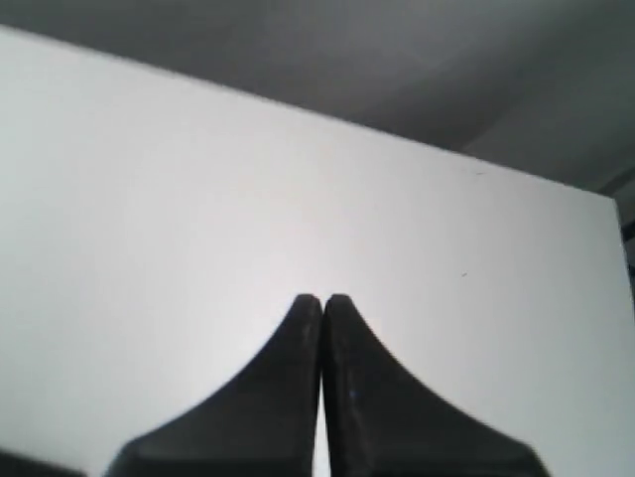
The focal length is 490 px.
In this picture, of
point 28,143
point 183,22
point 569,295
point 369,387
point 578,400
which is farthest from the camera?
point 183,22

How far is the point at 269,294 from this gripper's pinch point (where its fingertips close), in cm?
23.7

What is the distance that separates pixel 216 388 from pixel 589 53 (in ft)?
1.900

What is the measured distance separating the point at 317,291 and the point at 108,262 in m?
0.147

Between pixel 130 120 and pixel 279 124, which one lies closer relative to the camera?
pixel 130 120

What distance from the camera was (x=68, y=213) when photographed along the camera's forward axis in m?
0.340

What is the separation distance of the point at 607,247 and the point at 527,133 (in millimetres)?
320

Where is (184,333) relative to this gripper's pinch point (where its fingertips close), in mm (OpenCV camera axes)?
(-89, 42, 205)

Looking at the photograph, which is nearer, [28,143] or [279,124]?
[28,143]

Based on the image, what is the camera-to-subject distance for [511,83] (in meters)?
0.666

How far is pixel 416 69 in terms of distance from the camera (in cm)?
67.6

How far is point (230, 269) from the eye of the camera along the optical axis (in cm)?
35.4

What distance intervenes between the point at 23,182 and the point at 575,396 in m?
0.442

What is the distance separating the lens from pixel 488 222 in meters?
0.443

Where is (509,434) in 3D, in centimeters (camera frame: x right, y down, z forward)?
(14.0, 15.7, 35.9)

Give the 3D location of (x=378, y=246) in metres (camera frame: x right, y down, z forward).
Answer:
(0.050, 0.022, 0.398)

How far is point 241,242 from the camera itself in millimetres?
366

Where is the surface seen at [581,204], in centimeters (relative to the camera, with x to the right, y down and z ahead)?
(26.1, -1.5, 48.6)

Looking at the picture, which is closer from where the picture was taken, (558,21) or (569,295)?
(569,295)

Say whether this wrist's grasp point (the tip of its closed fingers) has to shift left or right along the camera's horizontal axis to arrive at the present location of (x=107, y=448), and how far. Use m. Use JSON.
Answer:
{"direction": "left", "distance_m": 0.122}

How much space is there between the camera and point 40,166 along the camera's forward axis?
351 millimetres

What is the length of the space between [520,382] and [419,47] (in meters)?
0.437

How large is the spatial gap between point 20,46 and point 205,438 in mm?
437

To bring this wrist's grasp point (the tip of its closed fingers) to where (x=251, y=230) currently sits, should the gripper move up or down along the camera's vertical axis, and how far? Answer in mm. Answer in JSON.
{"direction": "up", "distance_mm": 26}

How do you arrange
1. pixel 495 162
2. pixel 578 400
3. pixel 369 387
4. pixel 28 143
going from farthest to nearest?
pixel 495 162 > pixel 578 400 > pixel 28 143 > pixel 369 387

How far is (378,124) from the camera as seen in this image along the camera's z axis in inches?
30.90

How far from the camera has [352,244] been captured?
392mm
